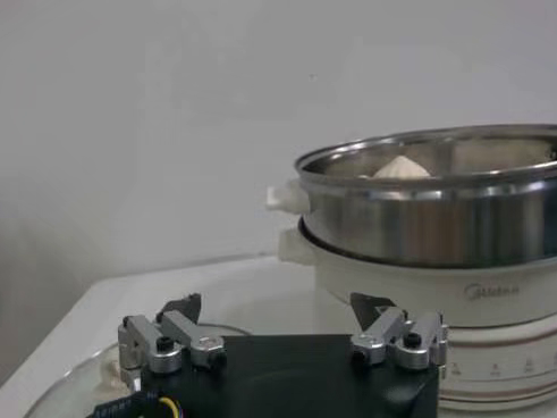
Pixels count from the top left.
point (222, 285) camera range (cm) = 63.9
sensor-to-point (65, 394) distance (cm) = 41.6
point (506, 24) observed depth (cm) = 66.4
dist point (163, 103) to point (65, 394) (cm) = 47.5
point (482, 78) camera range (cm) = 68.6
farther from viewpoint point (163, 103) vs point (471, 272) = point (163, 103)
